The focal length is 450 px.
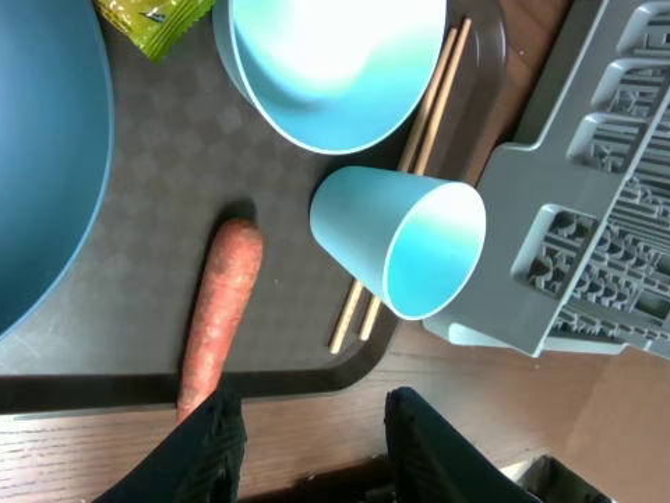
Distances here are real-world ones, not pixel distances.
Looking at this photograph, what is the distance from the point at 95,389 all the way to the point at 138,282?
0.06 metres

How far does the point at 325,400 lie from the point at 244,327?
122 millimetres

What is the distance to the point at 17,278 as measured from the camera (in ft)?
0.54

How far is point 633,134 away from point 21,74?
0.36m

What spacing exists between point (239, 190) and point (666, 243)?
56.1 cm

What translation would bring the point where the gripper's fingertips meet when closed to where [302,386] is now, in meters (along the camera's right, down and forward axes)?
(-0.018, 0.065, 0.237)

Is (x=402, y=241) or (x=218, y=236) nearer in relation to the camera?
(x=218, y=236)

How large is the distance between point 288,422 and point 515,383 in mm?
368

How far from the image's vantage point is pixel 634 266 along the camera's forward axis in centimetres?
63.6

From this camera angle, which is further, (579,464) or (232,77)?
(579,464)

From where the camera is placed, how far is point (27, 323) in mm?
208

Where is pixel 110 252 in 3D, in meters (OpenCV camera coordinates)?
(-0.112, 0.000, 0.220)

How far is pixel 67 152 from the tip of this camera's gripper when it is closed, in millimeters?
137

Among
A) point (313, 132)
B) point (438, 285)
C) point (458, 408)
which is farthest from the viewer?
point (458, 408)

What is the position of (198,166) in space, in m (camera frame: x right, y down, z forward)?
(-0.071, -0.044, 0.231)

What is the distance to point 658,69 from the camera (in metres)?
0.32

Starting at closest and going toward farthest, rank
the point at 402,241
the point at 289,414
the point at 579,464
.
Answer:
the point at 402,241, the point at 289,414, the point at 579,464

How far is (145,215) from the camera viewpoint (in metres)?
0.22

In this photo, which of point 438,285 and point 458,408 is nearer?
point 438,285

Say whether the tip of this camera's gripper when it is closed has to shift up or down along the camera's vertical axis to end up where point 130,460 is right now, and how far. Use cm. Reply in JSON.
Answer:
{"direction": "down", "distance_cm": 9.8}

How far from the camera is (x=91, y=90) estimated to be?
0.15m

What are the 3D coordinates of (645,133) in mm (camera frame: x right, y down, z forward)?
(207, -79, 312)

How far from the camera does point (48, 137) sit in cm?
16.4

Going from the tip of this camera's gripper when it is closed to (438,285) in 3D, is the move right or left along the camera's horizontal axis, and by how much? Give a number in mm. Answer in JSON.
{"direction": "right", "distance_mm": 67}

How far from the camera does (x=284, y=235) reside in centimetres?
28.1

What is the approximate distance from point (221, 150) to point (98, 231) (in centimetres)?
7.3

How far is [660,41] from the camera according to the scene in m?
0.33
